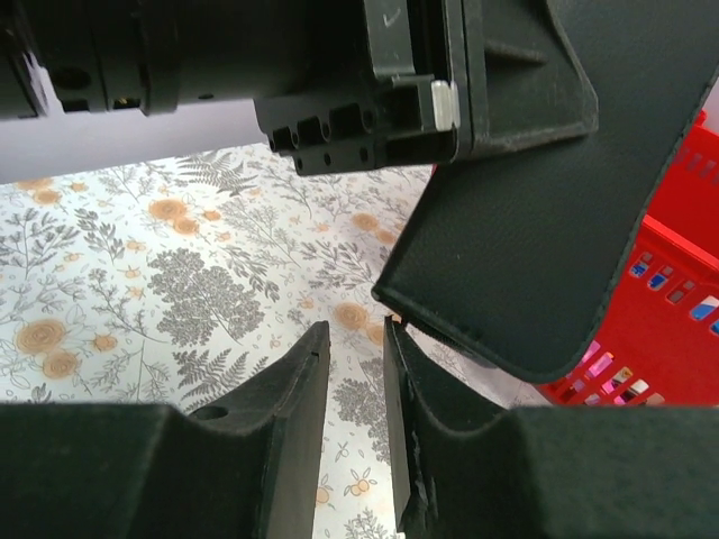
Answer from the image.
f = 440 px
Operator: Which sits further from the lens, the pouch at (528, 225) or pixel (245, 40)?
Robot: pouch at (528, 225)
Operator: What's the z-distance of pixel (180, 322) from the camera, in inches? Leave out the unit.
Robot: 17.7
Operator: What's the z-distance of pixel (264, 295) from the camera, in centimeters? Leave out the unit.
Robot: 49.8
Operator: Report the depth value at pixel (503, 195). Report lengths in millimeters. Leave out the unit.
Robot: 139
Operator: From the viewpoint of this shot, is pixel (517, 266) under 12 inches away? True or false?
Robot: true
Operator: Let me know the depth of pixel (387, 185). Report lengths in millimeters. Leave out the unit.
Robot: 720
